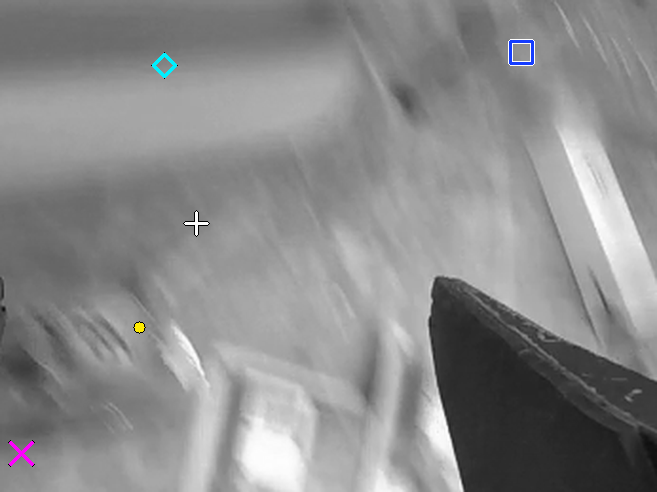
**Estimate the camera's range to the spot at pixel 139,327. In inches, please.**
13.1

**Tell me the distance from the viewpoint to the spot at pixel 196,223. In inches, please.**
16.0

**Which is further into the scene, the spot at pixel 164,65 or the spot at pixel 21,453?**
spot at pixel 164,65

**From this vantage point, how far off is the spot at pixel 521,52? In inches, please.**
26.6

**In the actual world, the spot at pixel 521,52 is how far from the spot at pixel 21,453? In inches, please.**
21.3

